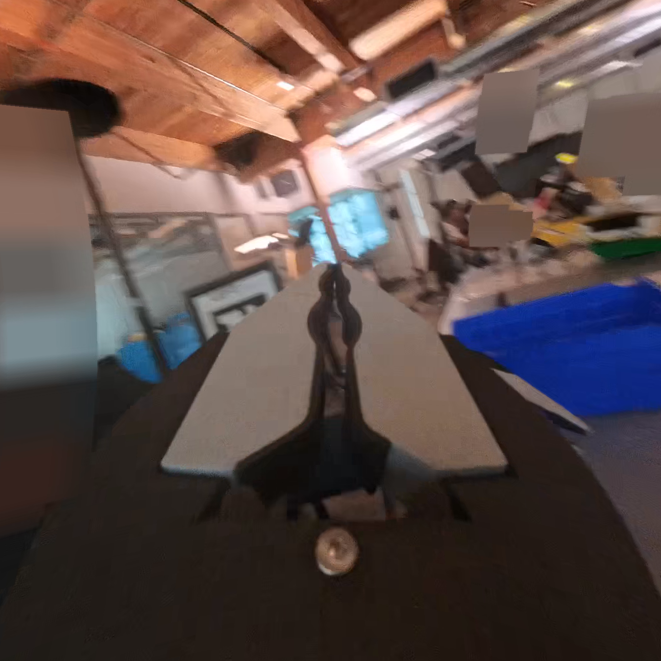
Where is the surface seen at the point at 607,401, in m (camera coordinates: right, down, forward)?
(0.312, 0.077, 0.419)

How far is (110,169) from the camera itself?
3.947 metres

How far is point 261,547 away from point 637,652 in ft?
0.149

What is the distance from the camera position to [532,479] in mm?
65

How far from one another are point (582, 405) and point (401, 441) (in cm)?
46.1

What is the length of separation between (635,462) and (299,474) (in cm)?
40.9

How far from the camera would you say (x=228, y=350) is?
91mm

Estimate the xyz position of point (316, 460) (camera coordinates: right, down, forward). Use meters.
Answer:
(-0.019, 0.179, 0.538)

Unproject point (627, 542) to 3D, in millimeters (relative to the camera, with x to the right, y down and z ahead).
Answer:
(44, 31, 57)

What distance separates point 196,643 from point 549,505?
53 mm

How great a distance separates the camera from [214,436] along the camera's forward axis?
7.2 cm

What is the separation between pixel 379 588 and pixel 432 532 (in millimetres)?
10

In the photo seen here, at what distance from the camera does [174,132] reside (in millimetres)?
4435

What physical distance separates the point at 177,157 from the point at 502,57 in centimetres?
408.6

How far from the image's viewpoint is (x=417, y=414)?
0.075 meters

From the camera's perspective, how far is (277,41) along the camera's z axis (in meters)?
3.452

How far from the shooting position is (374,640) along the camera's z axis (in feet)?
0.149

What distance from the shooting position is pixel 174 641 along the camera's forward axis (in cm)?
4.6
